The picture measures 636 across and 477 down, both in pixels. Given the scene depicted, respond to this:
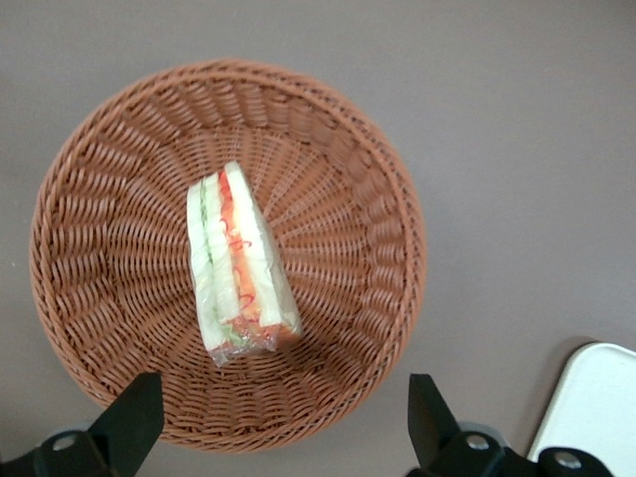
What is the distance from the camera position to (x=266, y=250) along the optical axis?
0.891ft

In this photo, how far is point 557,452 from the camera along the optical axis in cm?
9.7

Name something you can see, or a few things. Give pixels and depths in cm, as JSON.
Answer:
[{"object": "basket", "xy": [101, 177], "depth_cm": 32.6}]

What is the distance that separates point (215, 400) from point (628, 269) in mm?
386

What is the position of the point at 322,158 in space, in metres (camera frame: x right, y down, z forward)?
(0.004, -0.067, 0.352)

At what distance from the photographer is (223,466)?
0.369 meters

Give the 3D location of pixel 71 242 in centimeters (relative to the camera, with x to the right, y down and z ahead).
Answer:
(-18.9, 0.3, 32.1)

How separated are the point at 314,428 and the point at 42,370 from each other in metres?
0.241

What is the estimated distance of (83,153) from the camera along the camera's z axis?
307 millimetres

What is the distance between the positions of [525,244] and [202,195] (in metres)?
0.282

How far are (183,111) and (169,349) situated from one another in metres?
0.194

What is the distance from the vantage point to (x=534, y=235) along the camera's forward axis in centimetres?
37.6

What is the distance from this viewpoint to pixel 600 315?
1.253 feet

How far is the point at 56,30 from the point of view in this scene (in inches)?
13.80

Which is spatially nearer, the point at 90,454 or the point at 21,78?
the point at 90,454

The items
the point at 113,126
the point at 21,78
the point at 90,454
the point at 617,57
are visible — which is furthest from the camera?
the point at 617,57

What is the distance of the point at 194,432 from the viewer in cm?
31.8

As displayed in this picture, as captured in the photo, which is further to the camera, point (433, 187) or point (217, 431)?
point (433, 187)
